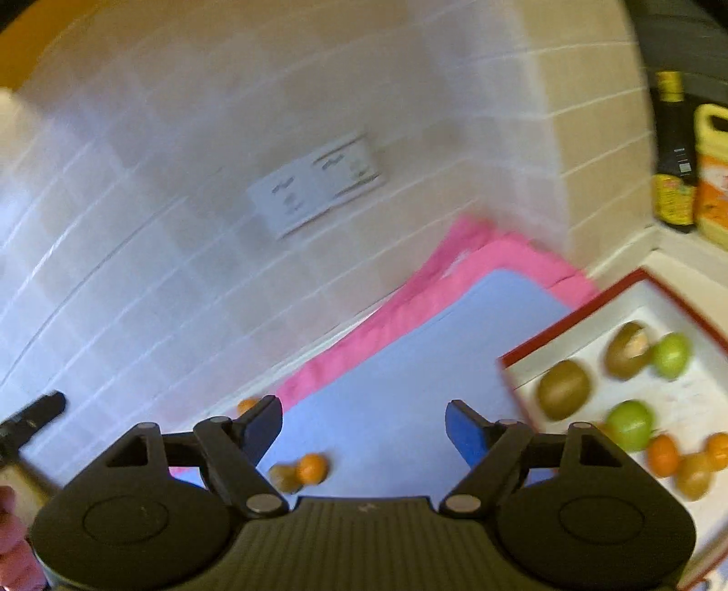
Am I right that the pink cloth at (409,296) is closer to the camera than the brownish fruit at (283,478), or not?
no
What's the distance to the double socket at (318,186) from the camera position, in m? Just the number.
0.425
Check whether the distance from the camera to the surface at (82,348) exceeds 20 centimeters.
yes
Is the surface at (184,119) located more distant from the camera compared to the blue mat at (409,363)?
no
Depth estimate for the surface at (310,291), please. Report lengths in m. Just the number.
0.503
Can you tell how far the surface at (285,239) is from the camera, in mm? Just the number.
453
